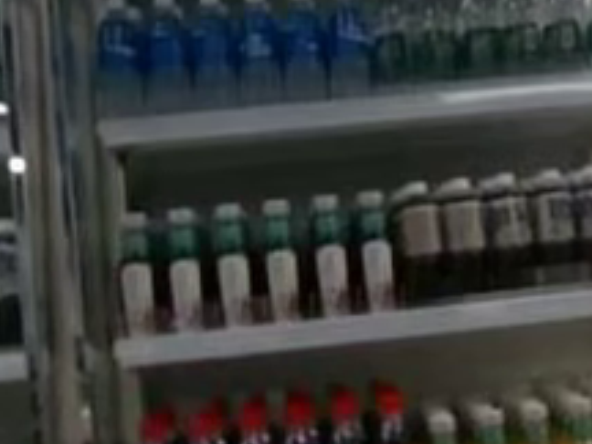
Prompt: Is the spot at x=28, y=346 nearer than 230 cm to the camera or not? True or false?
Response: True

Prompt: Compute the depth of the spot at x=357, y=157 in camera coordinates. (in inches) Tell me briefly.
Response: The spot at x=357, y=157 has a depth from the camera of 65.9 in.

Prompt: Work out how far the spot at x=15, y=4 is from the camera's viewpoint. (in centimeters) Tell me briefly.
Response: The spot at x=15, y=4 has a depth from the camera of 130.2 cm.

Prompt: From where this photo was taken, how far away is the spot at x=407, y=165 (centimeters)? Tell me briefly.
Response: The spot at x=407, y=165 has a depth from the camera of 169.2 cm.

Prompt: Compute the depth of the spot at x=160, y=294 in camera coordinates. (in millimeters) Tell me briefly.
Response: The camera sees the spot at x=160, y=294 at a depth of 1398 mm.

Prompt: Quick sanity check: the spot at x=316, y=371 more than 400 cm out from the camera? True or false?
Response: False

